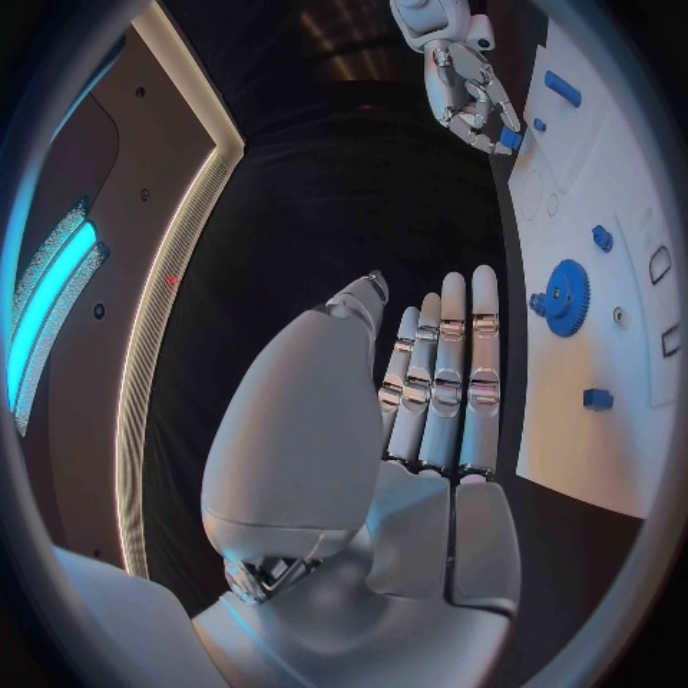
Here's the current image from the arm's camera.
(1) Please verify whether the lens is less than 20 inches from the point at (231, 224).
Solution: No
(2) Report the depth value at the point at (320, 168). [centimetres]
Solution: Close to 97.9 centimetres.
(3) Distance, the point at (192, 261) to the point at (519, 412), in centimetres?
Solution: Approximately 170.4 centimetres.
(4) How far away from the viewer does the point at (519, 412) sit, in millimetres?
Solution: I'd estimate 190 millimetres.
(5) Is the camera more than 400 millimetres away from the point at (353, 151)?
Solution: Yes
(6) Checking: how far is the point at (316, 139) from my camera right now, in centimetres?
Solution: 107.9 centimetres.
